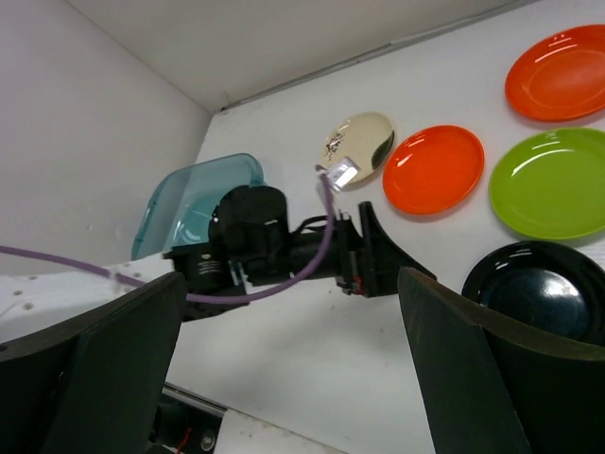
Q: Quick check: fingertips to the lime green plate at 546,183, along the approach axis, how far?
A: ~250 millimetres
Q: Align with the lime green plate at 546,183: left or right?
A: Right
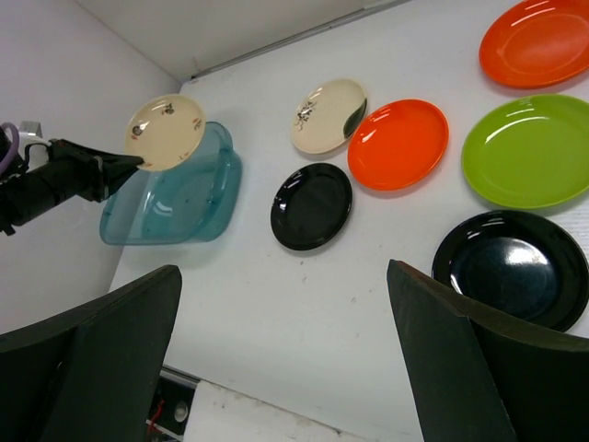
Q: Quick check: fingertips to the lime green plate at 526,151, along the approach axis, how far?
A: ~261 millimetres
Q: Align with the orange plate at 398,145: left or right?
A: Right
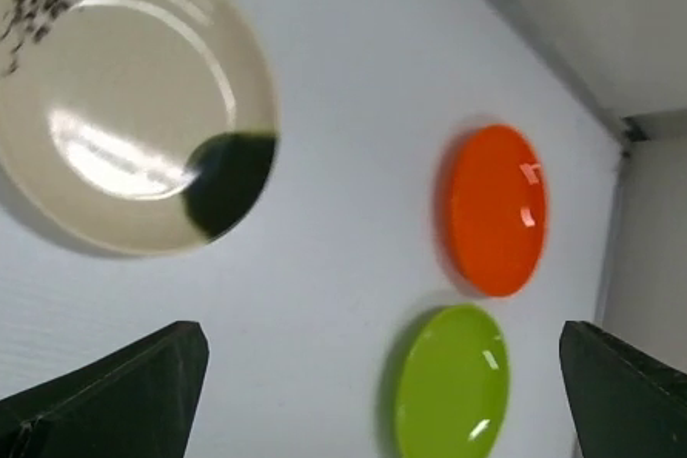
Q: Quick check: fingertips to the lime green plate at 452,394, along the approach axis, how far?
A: ~158 millimetres
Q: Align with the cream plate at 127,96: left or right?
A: Left
